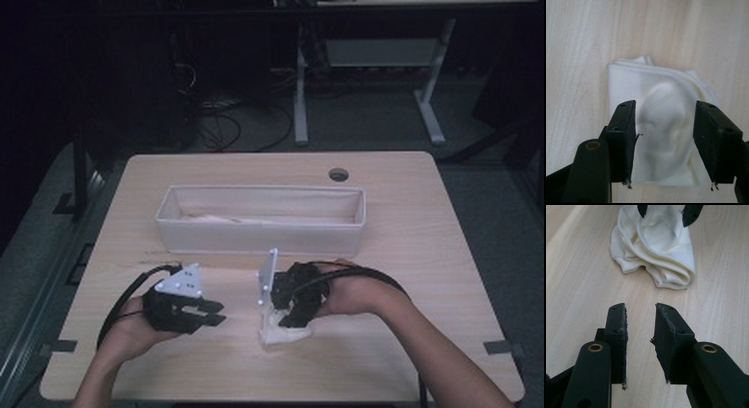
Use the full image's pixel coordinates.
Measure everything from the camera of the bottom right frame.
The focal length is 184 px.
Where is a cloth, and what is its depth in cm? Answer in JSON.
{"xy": [654, 252], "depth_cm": 16.8}
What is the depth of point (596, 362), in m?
0.062
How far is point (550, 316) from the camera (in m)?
0.170
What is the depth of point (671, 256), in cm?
17.1
